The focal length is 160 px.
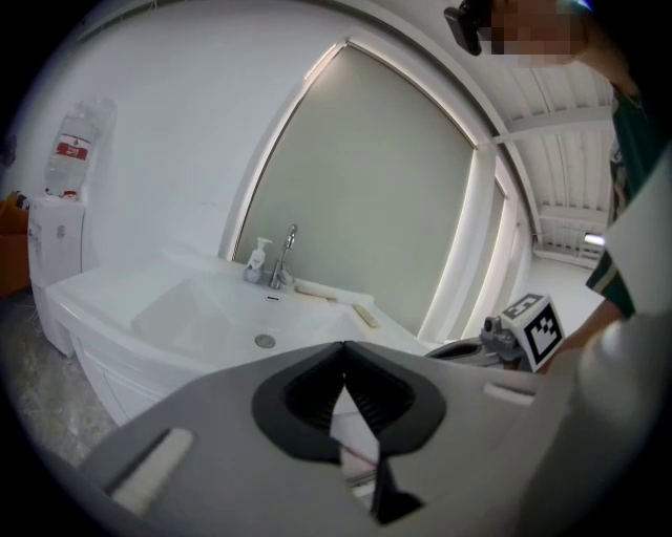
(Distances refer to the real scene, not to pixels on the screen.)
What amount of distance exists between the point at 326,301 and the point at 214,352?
44.7 cm

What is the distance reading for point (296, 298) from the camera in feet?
1.964

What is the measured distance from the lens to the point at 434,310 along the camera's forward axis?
1.277 m

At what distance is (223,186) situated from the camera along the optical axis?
0.483 m

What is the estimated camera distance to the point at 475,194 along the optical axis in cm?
111.4

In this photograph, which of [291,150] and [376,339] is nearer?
[376,339]

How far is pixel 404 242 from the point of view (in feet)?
3.345

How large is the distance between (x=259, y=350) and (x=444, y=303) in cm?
141.2

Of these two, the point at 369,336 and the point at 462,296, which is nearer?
the point at 369,336

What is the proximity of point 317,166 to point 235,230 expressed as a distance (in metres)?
0.515

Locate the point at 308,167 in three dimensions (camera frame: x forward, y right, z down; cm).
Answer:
(71.7, -15.5, -51.5)

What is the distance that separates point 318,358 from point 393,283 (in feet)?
3.476

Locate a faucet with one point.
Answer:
(285, 253)

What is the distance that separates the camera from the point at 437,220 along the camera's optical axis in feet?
3.571

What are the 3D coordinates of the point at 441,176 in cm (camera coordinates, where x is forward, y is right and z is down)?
(101.7, 81.0, -72.5)

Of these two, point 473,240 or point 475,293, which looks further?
point 475,293

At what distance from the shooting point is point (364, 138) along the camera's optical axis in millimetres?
768

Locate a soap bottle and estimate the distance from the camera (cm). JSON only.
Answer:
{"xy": [254, 261], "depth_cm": 51.4}

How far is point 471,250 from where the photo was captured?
110.2 cm
